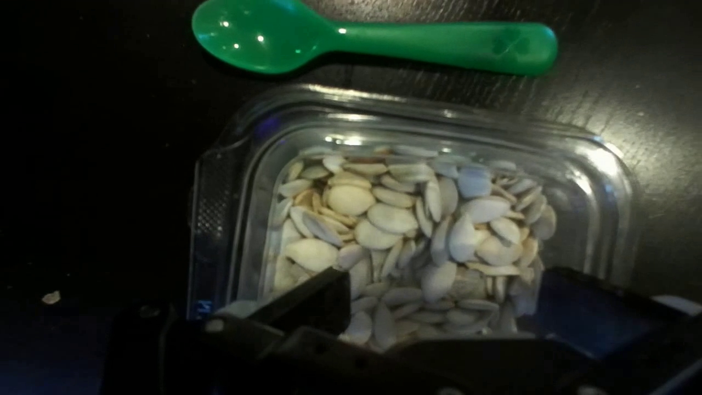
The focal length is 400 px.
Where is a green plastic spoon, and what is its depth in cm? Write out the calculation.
Location: (378, 39)
Endpoints: (194, 36), (556, 38)
Apparent span = sqrt((556 - 194)**2 + (38 - 36)**2) = 362 px
Physical span ~ 16.1 cm
Depth = focal length * physical span / apparent span = 400 * 16.1 / 362 = 17.8 cm
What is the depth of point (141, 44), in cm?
18.1
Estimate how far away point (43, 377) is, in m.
0.204
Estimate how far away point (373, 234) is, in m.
0.166
